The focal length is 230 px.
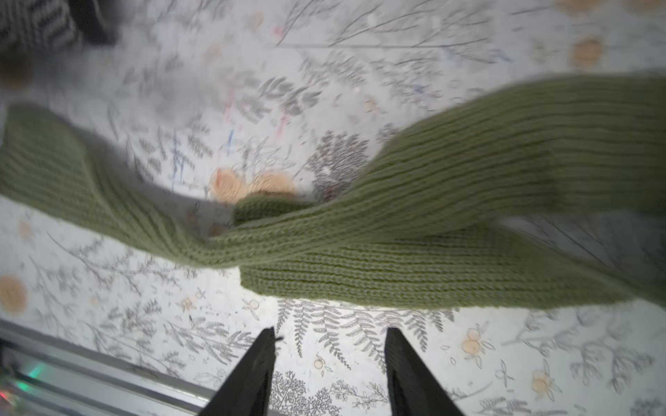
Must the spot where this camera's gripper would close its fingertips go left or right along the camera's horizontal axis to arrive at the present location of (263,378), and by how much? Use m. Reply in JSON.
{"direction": "left", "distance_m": 0.023}

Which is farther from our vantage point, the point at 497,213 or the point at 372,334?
the point at 372,334

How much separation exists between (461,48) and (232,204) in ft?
0.679

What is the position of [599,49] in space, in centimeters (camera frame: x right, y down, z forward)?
(18.1, -9.9, 15.6)

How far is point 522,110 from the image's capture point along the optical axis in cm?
15.6

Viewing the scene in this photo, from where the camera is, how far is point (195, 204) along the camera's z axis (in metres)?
0.202

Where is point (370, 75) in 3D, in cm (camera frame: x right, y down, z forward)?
(3.1, -9.3, 17.5)

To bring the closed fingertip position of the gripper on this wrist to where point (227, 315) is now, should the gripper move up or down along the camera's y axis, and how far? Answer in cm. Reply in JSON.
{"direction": "down", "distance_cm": 3.9}

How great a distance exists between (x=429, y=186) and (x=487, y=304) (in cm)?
9.6

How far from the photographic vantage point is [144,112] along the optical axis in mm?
199

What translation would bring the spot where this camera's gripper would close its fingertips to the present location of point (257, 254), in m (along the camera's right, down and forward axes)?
(-0.052, -0.020, 0.070)

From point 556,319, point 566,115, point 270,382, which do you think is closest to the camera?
point 270,382

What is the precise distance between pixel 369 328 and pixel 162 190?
211mm

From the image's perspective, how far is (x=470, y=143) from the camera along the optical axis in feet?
0.525

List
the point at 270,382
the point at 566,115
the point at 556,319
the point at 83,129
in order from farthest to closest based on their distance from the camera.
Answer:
the point at 83,129
the point at 556,319
the point at 566,115
the point at 270,382

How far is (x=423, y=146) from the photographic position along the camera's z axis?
0.535 feet

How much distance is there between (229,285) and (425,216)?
17.1 centimetres

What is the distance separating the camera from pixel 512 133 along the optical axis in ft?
0.513

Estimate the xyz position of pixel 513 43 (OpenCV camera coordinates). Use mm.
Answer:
(127, -106, 162)

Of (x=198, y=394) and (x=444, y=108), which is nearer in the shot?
(x=444, y=108)

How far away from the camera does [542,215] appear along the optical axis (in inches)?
6.70

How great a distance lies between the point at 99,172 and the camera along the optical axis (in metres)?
0.189

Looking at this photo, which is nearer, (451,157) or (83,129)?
(451,157)

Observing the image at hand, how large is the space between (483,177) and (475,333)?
4.56 inches

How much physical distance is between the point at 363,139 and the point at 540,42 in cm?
13.3

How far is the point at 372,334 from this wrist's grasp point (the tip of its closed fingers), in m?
0.116

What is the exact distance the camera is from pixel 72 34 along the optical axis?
0.177 m
